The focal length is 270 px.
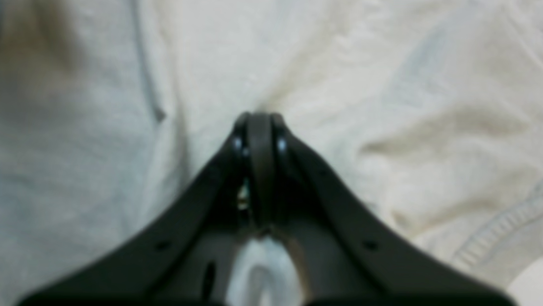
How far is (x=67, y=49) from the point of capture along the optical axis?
4.92 inches

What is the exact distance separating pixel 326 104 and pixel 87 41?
0.12 metres

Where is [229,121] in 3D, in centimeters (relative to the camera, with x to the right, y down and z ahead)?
(-2.0, -1.5, 12.8)

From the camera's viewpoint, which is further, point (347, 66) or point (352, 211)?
point (347, 66)

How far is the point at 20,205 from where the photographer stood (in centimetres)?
12.0

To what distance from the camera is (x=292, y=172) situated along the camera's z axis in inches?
3.57

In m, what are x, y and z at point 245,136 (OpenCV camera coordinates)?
(-0.010, -0.006, 0.099)

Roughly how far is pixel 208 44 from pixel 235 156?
72 mm

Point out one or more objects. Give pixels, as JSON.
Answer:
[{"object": "t-shirt", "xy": [395, 99]}]

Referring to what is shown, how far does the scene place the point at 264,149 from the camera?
0.316 feet

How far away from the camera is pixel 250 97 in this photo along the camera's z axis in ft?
0.43

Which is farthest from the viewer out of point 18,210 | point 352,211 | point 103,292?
point 18,210

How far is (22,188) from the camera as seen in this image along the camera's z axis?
12.0 cm

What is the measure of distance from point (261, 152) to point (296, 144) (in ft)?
0.04

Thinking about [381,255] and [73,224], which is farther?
[73,224]

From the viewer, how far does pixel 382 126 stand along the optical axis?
0.14m

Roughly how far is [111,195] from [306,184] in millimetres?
96

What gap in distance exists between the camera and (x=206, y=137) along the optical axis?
12.6 cm
